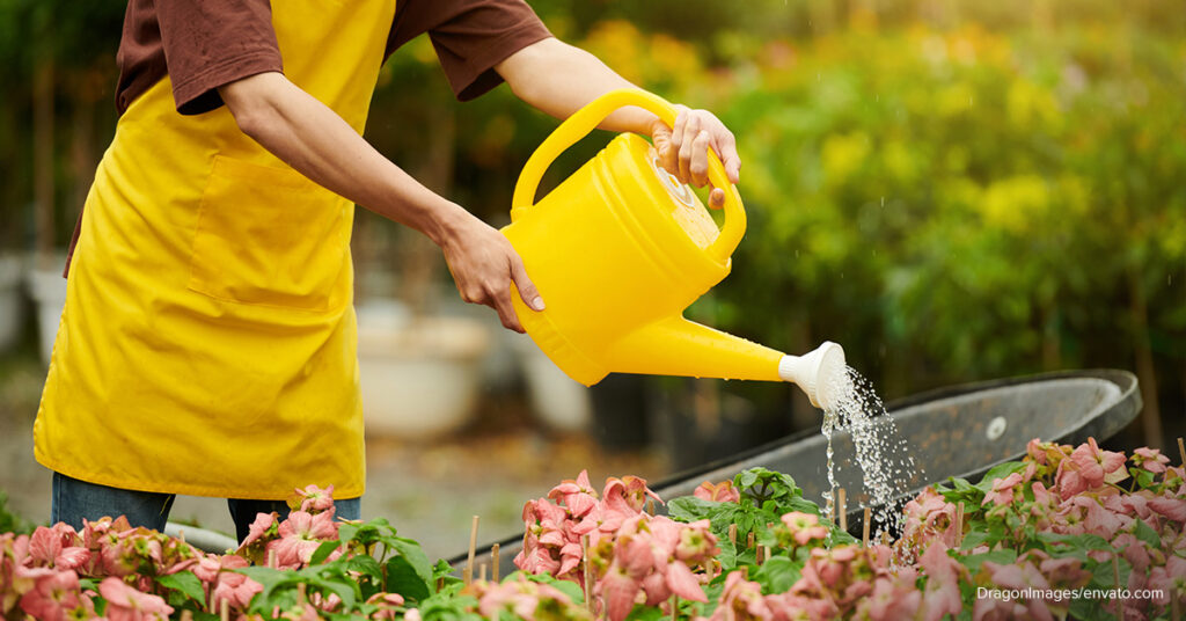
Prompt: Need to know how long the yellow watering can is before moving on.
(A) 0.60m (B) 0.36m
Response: B

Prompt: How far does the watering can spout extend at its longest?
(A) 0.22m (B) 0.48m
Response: A

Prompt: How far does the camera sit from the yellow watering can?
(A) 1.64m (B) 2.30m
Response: A

